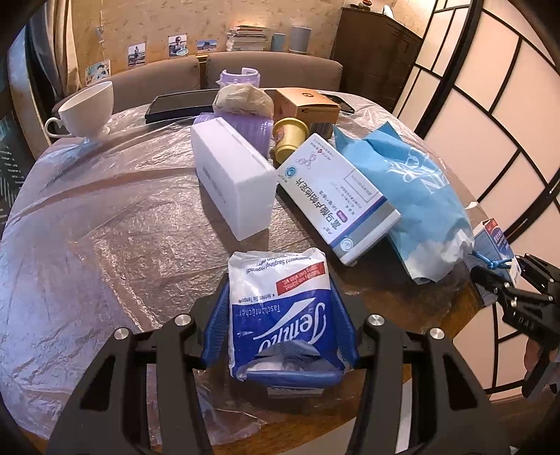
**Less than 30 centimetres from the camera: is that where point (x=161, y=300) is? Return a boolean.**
true

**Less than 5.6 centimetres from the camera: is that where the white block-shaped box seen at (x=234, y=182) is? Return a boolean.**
false

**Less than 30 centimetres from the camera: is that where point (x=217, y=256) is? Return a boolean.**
true

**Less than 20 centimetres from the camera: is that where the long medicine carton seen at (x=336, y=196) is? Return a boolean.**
true

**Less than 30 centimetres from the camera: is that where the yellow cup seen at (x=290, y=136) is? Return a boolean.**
true

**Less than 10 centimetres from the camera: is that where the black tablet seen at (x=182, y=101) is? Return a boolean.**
false

